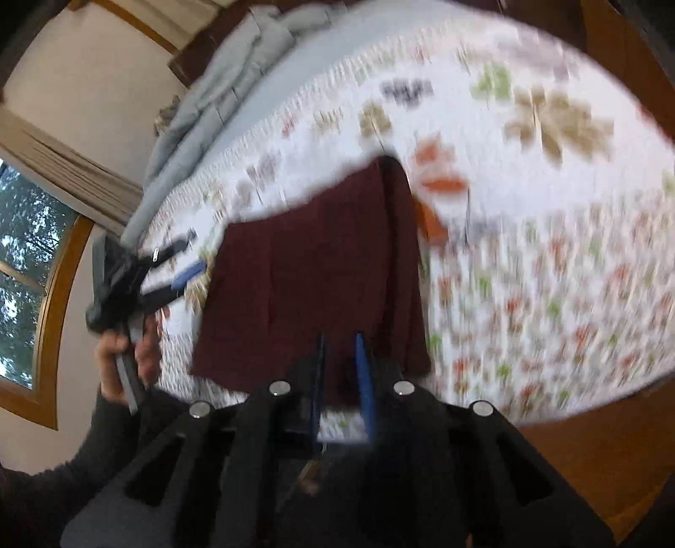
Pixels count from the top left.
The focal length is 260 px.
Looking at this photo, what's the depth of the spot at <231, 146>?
Around 29.5 inches
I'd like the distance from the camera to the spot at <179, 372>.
Around 16.8 inches
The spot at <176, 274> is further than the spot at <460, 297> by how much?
Around 15.4 inches
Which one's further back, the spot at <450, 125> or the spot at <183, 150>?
The spot at <183, 150>
